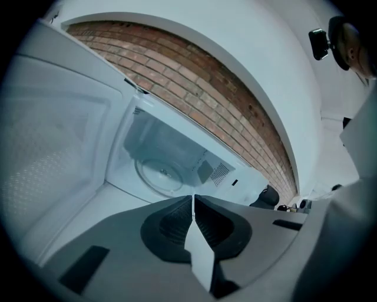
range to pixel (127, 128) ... 6.2in
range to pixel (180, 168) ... 17.3in
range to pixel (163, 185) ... 10.9in
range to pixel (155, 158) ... 15.4in
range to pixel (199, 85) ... 17.2in
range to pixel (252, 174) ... 8.5in
